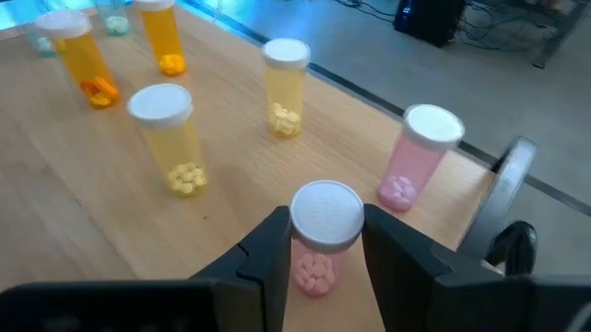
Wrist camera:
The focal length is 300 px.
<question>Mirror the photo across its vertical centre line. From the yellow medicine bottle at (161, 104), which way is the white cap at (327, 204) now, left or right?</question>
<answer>Left</answer>
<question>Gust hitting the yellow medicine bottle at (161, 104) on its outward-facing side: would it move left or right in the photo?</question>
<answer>Right</answer>
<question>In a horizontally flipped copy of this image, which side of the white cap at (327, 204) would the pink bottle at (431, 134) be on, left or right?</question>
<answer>Left</answer>
